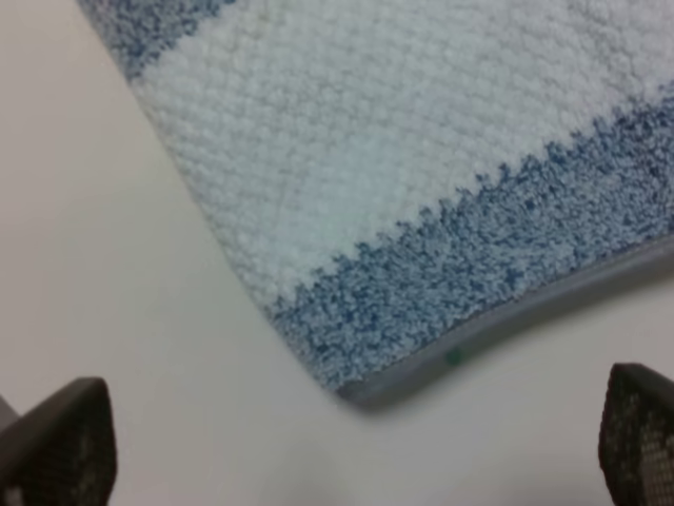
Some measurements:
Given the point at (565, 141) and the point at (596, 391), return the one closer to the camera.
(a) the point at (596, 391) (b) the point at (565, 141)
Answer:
b
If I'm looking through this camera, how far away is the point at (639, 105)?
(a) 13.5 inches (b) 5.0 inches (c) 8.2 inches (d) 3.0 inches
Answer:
c
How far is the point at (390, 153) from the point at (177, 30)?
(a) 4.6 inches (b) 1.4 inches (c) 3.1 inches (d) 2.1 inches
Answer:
c
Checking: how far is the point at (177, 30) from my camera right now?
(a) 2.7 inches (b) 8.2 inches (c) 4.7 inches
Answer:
b
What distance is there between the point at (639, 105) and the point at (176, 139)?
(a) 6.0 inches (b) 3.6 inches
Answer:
a
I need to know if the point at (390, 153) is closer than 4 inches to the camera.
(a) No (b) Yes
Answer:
a
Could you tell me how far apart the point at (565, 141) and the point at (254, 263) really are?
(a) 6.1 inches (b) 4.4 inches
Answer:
b
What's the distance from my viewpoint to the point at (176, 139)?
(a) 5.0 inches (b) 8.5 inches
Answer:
b
